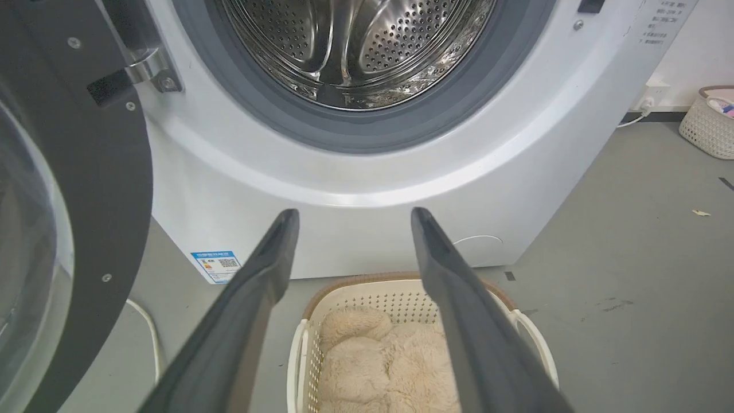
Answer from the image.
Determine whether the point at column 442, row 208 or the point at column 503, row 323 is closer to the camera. point at column 503, row 323
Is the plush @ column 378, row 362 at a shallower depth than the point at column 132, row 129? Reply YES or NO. NO.
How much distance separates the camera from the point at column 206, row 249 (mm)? 448
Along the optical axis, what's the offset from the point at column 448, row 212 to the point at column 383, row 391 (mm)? -65
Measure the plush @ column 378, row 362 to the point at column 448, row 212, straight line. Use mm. 229
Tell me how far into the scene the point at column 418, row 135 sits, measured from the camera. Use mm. 340
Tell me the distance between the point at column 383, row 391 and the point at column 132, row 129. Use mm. 398
